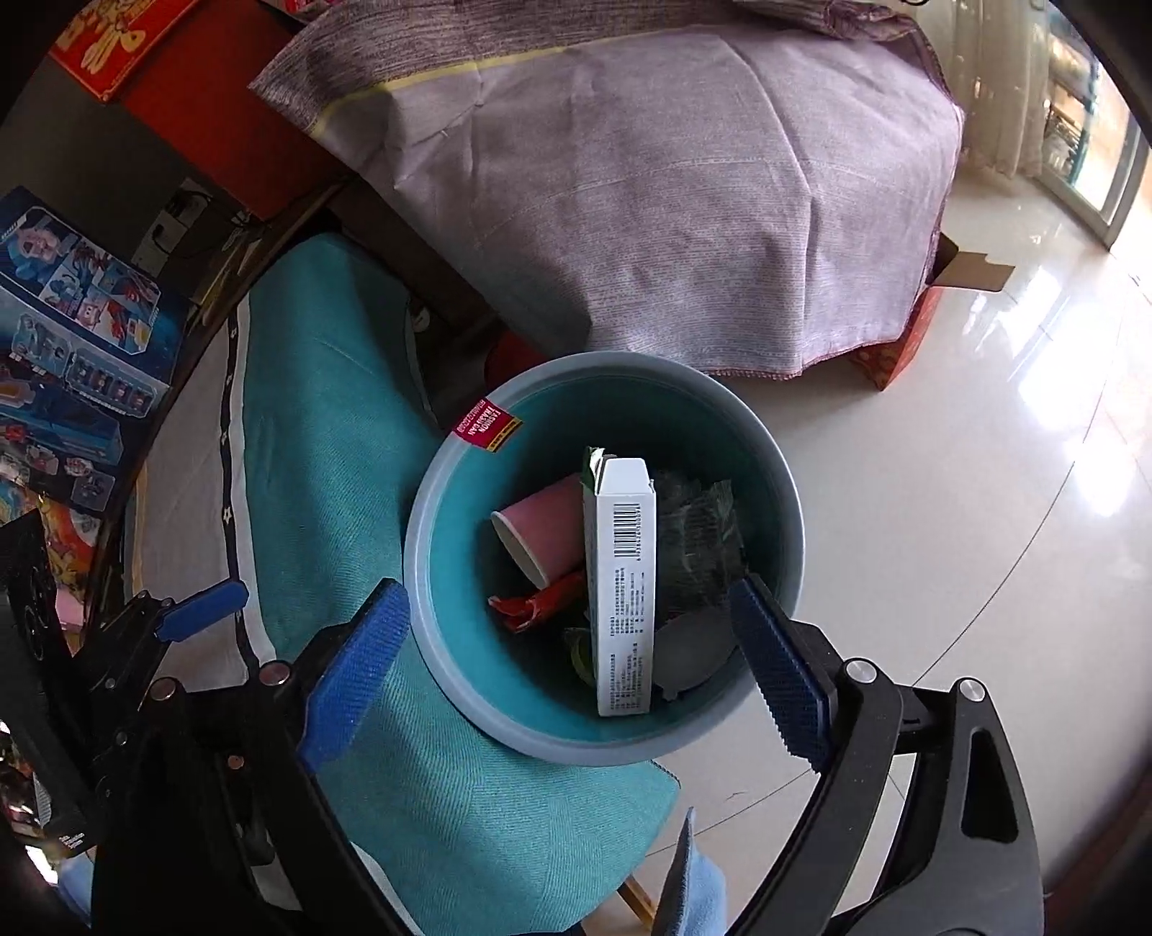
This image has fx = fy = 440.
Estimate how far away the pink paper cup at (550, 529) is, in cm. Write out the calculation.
Actual size: about 6.0 cm
Opposite edges: (533, 493), (570, 571)
Size in the image = sqrt((570 - 533)^2 + (571 - 493)^2) = 86 px
Depth = focal length * actual size / size in the image = 440 * 6.0 / 86 = 30.7 cm
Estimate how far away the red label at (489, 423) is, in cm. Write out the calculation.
Actual size: about 3.1 cm
Opposite edges: (474, 446), (501, 408)
Size in the image = sqrt((501 - 474)^2 + (446 - 408)^2) = 47 px
Depth = focal length * actual size / size in the image = 440 * 3.1 / 47 = 29.0 cm
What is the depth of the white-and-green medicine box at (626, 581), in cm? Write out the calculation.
Actual size: about 3.7 cm
Opposite edges: (589, 583), (656, 580)
Size in the image = sqrt((656 - 589)^2 + (583 - 580)^2) = 67 px
Depth = focal length * actual size / size in the image = 440 * 3.7 / 67 = 24.3 cm
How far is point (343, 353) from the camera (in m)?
0.34
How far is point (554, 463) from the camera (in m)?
0.34
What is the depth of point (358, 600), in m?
0.21
